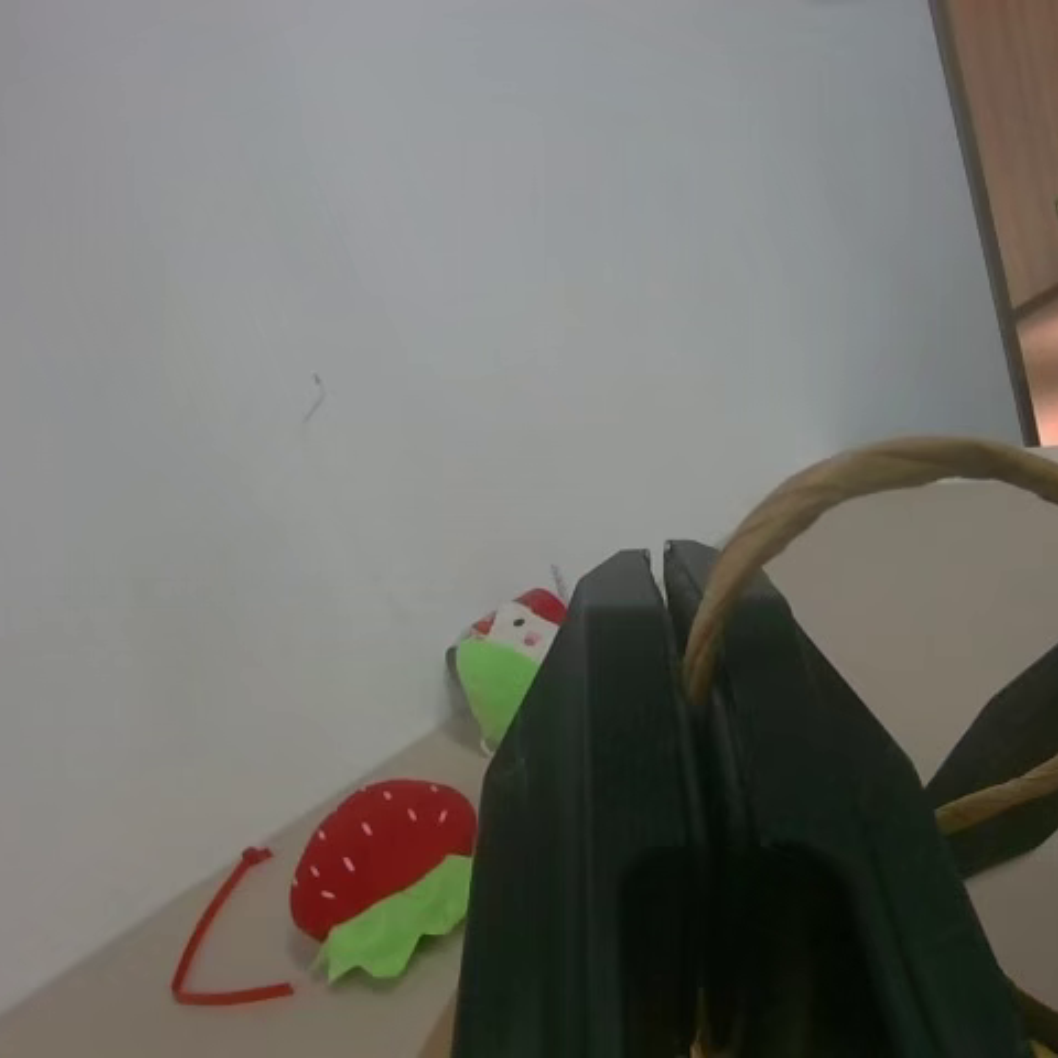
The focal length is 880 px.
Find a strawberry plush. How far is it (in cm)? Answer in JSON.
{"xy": [380, 882], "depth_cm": 40.5}
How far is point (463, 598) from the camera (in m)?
0.642
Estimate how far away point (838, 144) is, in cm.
92.8
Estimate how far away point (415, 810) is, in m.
0.428
